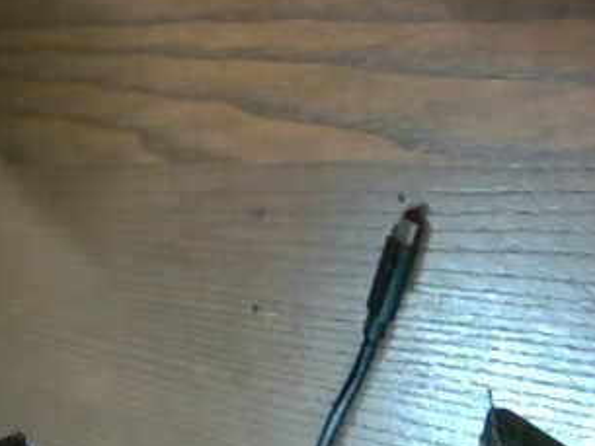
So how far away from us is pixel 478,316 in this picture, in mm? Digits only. 183
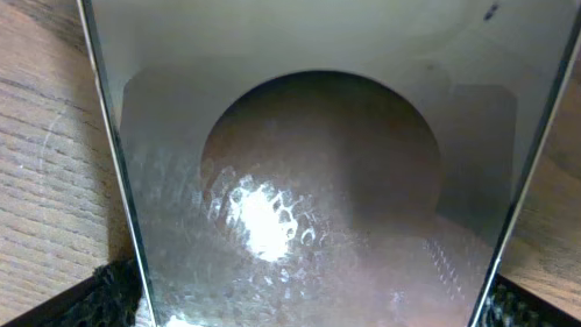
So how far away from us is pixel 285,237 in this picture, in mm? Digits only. 84
